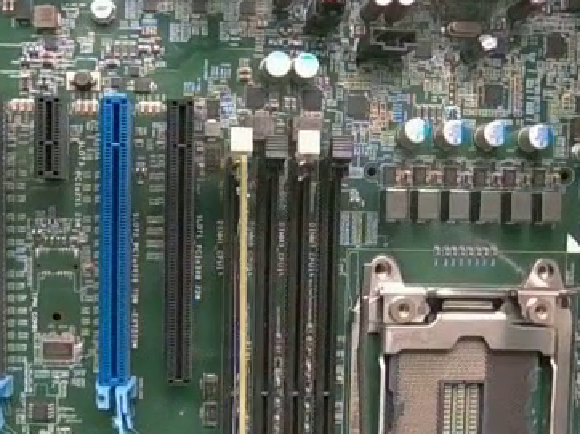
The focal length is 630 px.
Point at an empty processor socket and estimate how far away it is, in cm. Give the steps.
Pixel: (467, 397)
Opposite edges: (382, 402), (567, 407)
Span in pixels = √((567 − 382)² + (407 − 402)²) = 185 px
True span ≈ 6.5 cm
Depth = focal length × true span ÷ span in pixels = 630 × 6.5 ÷ 185 = 22.1 cm
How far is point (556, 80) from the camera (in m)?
0.210
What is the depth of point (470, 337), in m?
0.209
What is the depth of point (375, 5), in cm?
19.7
